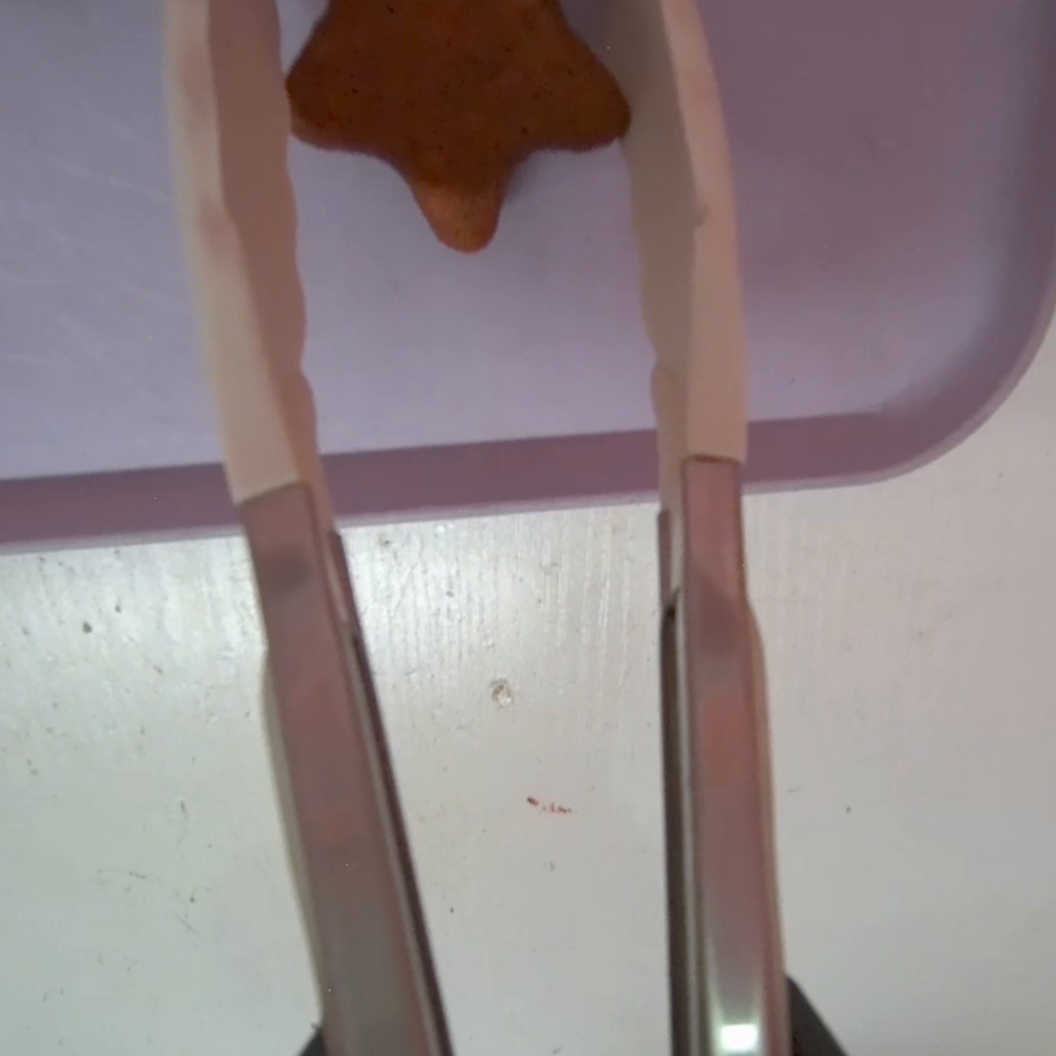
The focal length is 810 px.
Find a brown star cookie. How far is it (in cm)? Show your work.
Pixel: (443, 72)
Edges: (306, 43), (589, 50)
Size in pixels = sqrt((589 - 306)^2 + (50 - 43)^2) = 283 px
Physical size: about 4.1 cm
Depth = focal length * physical size / size in pixels = 810 * 4.1 / 283 = 11.7 cm
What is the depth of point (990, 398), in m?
0.17
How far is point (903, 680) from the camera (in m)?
0.21
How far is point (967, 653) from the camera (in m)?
0.20
